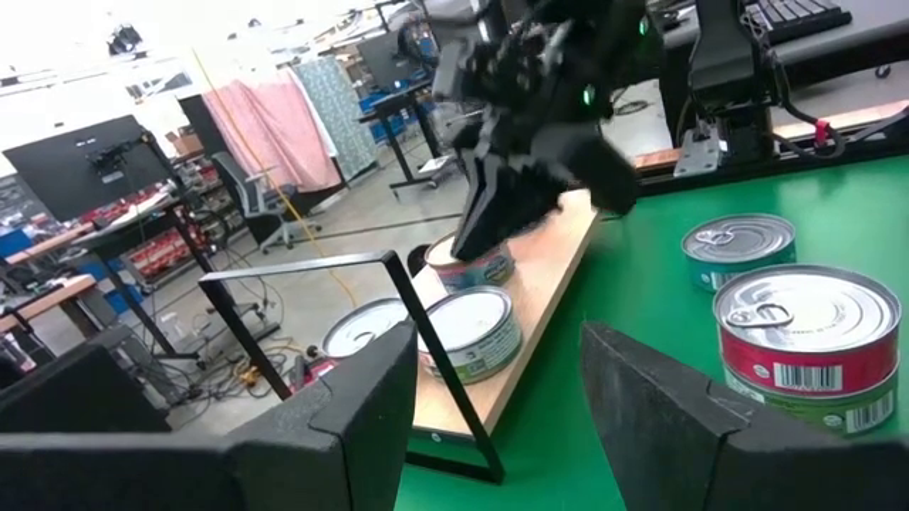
Please estimate the fingertips' distance from the can seen at <806, 317>. Answer in a sentence.
I'd put it at 23.5 centimeters.
Is the silver-lidded tin seen at <361, 327> on the left or right of the gripper as seen in the photo? Tell me briefly.
Going by the photo, left.
Robot, how far forward along the tool axis is the silver-lidded tin seen at <361, 327> from your fingertips? Tell me briefly.
27.3 centimeters ahead.
How far to go forward till I'm level with the tuna tin seen at <472, 317>? Tell me briefly.
22.3 centimeters more.
